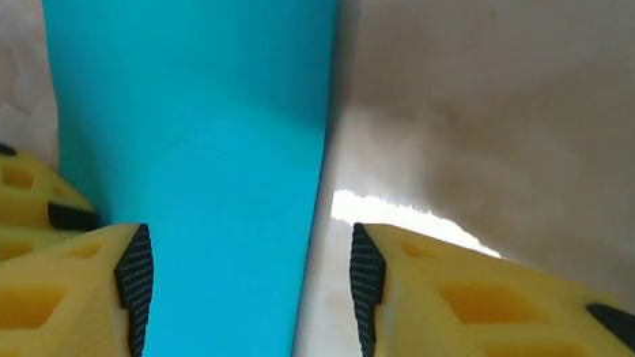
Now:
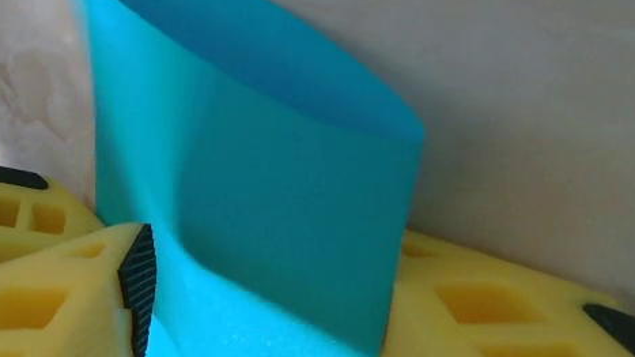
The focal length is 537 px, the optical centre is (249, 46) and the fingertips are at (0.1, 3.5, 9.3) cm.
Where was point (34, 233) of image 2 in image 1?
[6, 188]
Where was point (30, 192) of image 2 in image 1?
[0, 158]
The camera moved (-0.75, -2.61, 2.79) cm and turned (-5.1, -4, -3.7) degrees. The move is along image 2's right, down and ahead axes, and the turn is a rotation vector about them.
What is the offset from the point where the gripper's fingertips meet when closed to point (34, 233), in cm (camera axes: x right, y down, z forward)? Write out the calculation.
In image 1: (6, 188)
Lens distortion: small
Without the rotation = (6, 188) rotated by (5.1, 4, 3.7) degrees = (47, 121)
Shift in y = 121 - 233 = -112 px
Pixels from centre = 121 - 46 = 75 px
Depth = (focal length * move down - pixels from centre * move ahead) / shift = (537 * (-2.61) - 75 * 2.79) / (-112) = (-1401.57 - 209.25) / (-112) = -1610.82 / (-112) = 14.4 cm
Right of the camera = (x - centre x) * depth / focal length = (34 - 249) * 14.4 / 537 = -5.8 cm
Down from the camera = (y - centre y) * depth / focal length = (233 - 46) * 14.4 / 537 = 5.0 cm
Offset = (right, down, depth) - fingertips = (-5.8, 5.0, 14.4) - (0.1, 3.5, 9.3) = (-5.9, 1.5, 5.1) cm
Between the fingers? no
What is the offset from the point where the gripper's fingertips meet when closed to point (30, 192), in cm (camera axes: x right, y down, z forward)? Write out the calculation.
In image 1: (0, 158)
Lens distortion: small
Without the rotation = (0, 158) rotated by (5.1, 4, 3.7) degrees = (42, 92)
Shift in y = 92 - 192 = -100 px
Pixels from centre = 92 - 46 = 46 px
Depth = (focal length * move down - pixels from centre * move ahead) / shift = (537 * (-2.61) - 46 * 2.79) / (-100) = (-1401.57 - 128.34) / (-100) = -1529.91 / (-100) = 15.3 cm
Right of the camera = (x - centre x) * depth / focal length = (30 - 249) * 15.3 / 537 = -6.2 cm
Down from the camera = (y - centre y) * depth / focal length = (192 - 46) * 15.3 / 537 = 4.2 cm
Offset = (right, down, depth) - fingertips = (-6.2, 4.2, 15.3) - (0.1, 3.5, 9.3) = (-6.3, 0.7, 6.0) cm
Between the fingers? no
